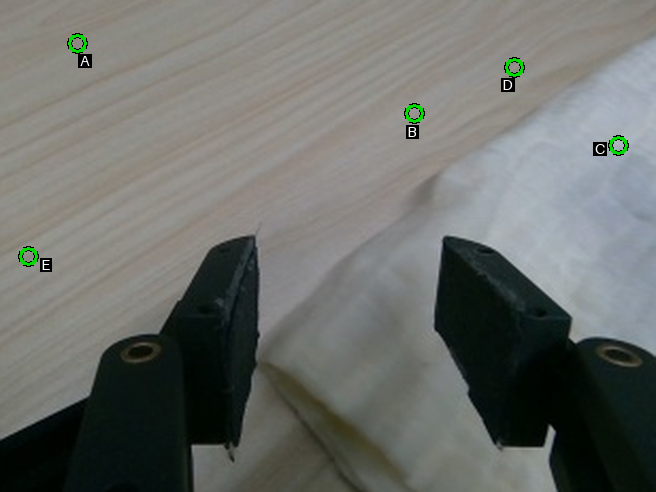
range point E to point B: 14.1 centimetres
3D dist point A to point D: 18.2 centimetres
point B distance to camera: 17.5 centimetres
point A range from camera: 19.1 centimetres
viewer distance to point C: 16.8 centimetres
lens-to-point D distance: 18.9 centimetres
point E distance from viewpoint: 14.0 centimetres
